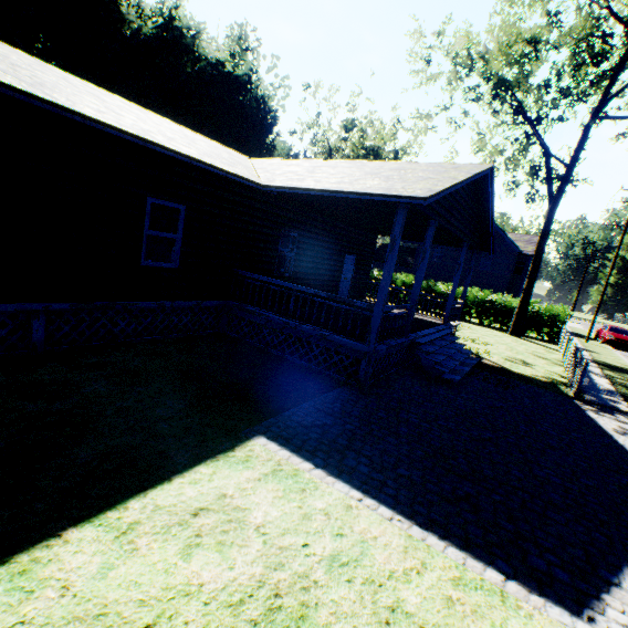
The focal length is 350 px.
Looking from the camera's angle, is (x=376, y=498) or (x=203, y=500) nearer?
(x=203, y=500)

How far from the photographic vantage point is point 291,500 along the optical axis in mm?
4368

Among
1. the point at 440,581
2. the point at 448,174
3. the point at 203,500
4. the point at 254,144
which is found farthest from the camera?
the point at 254,144

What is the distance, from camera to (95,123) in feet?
19.1

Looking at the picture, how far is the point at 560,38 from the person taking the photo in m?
17.4

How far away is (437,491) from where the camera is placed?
5140 millimetres

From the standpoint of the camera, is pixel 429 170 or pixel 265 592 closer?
pixel 265 592

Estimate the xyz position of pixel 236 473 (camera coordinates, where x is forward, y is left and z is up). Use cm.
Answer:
(465, 104, -212)

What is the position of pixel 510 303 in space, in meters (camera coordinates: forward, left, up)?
(26.10, -14.30, 0.76)

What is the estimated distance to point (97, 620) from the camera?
2.65 meters

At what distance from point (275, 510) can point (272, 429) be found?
1843 millimetres

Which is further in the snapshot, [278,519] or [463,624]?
[278,519]

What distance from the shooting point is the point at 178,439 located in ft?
16.9

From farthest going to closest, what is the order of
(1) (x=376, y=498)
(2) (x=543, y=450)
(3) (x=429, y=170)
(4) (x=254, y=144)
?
(4) (x=254, y=144)
(3) (x=429, y=170)
(2) (x=543, y=450)
(1) (x=376, y=498)

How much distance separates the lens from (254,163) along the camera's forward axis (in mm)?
14719

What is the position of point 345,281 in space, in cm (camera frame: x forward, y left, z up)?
(1716, -151, 157)

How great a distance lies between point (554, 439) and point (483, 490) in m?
3.69

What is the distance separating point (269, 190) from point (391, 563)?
8305 mm

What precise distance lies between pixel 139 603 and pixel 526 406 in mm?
10068

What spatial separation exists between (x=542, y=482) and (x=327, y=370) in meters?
5.07

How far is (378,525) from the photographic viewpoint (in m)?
4.24

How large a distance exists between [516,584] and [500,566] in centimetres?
21

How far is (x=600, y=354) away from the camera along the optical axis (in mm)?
22660
